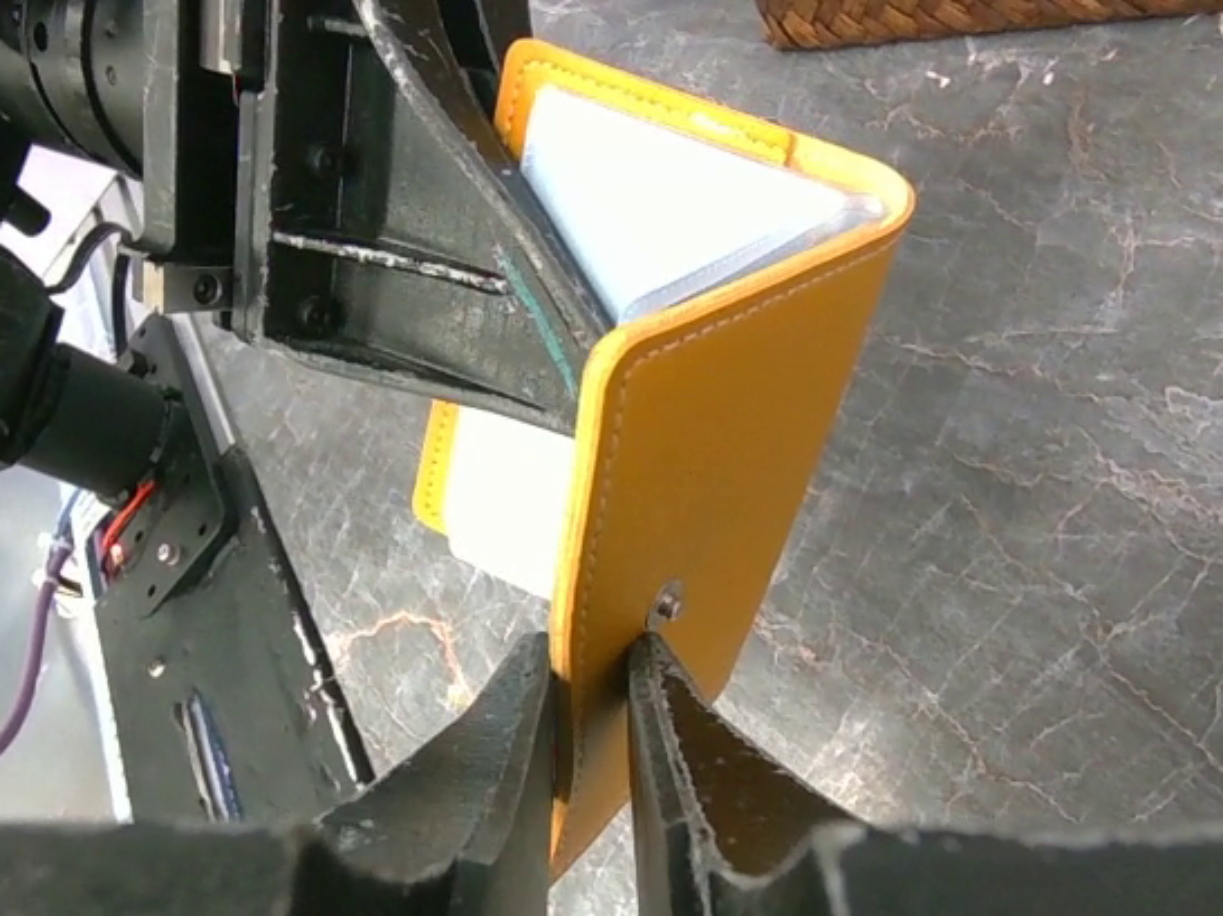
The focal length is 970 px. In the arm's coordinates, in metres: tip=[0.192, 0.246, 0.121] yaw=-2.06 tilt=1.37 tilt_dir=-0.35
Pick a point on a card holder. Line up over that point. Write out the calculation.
Card holder: pixel (715, 379)
Spot straight below the gripper: (862, 772)
Gap right in the picture ≈ 0.035 m (measured parallel to the ground, though from here the point appears left of the landing spot)
Gap up in the picture ≈ 0.023 m
Picture right, in the arm's axes = (cos(yaw), sin(yaw)) = (cos(-2.06), sin(-2.06)) = (-0.470, -0.883)
Picture up, in the arm's axes = (-sin(yaw), cos(yaw)) = (0.883, -0.470)
Move = gap right × picture right + gap up × picture up = 0.035 × (-0.470, -0.883) + 0.023 × (0.883, -0.470) = (0.004, -0.042) m
Target = tip + move = (0.192, 0.246) + (0.004, -0.042) = (0.196, 0.204) m
Distance to move = √(0.004² + (-0.042)²) = 0.042 m
Already lined up (within 0.02 m)? 0.042 ≥ 0.02, so no
